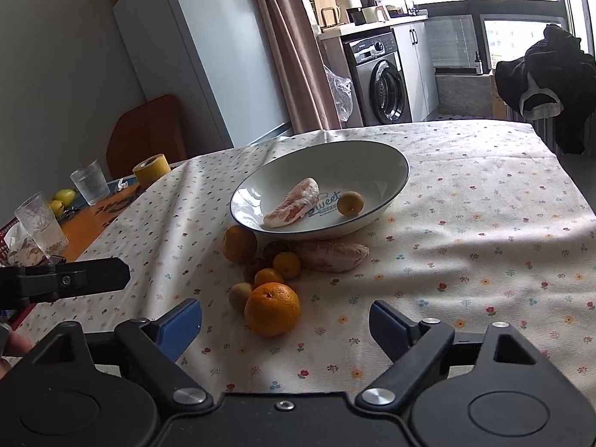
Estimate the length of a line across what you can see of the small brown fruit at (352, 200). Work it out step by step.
True size ≈ 2.8 cm
Edge pixels: (340, 213), (359, 194)
Size in pixels = √((359 − 340)² + (213 − 194)²) = 27 px
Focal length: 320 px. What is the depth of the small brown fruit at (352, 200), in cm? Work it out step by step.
Distance from the camera = focal length × true size ÷ size in pixels = 320 × 2.8 ÷ 27 = 33.2 cm
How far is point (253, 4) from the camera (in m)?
1.096
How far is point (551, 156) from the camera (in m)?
0.312
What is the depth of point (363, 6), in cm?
230.0
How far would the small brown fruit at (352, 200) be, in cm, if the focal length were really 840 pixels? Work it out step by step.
Distance from the camera = focal length × true size ÷ size in pixels = 840 × 2.8 ÷ 27 = 87.1 cm
